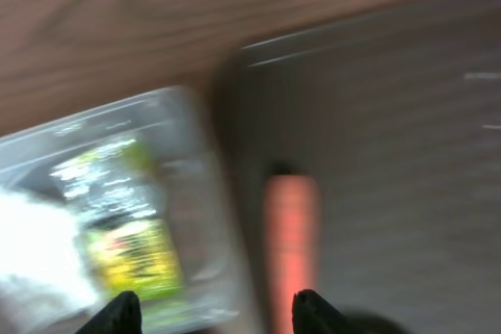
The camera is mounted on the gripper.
Fingertips to the snack wrapper seen at (126, 223), what's the distance? Measure in millimetres.
=> roughly 160 millimeters
